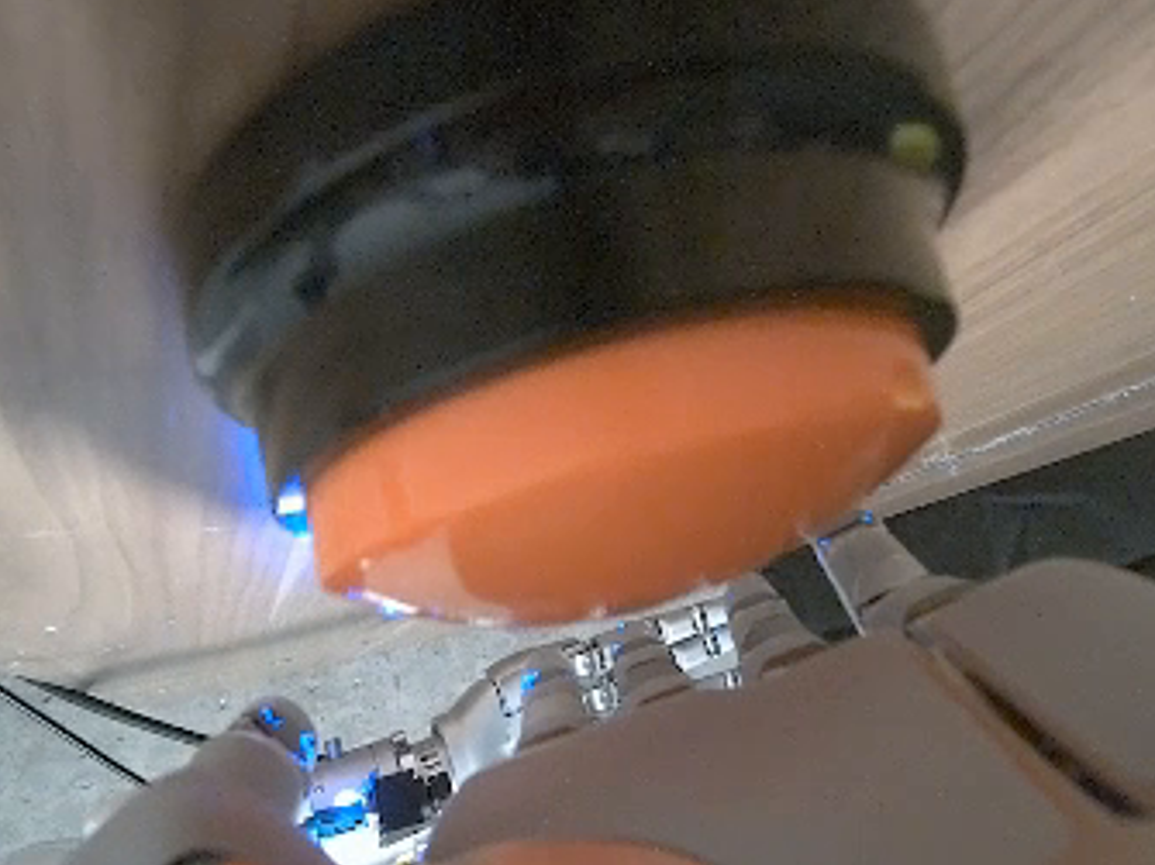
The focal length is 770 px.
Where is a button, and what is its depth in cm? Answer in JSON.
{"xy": [594, 442], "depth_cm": 6.1}
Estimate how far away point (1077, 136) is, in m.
0.104
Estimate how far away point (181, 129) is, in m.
0.063
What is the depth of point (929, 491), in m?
0.608
